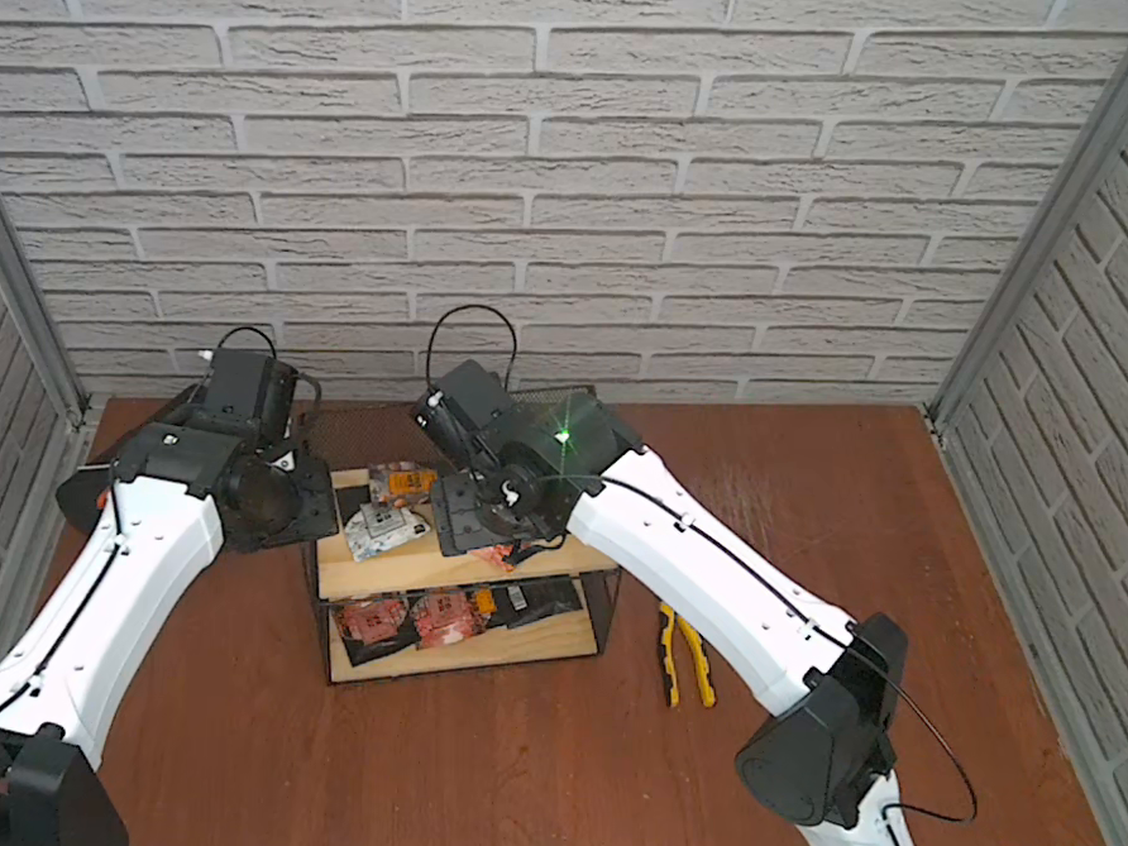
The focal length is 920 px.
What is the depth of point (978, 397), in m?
1.204
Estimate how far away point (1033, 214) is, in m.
1.039
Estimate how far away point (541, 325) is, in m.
1.173
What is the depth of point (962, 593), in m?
1.053
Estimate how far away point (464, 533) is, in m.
0.761
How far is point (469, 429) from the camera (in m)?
0.646
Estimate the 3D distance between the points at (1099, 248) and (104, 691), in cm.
106.5
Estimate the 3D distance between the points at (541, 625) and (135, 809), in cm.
45.2
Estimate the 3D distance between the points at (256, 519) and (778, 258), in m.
0.732
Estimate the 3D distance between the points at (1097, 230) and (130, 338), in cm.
112.4
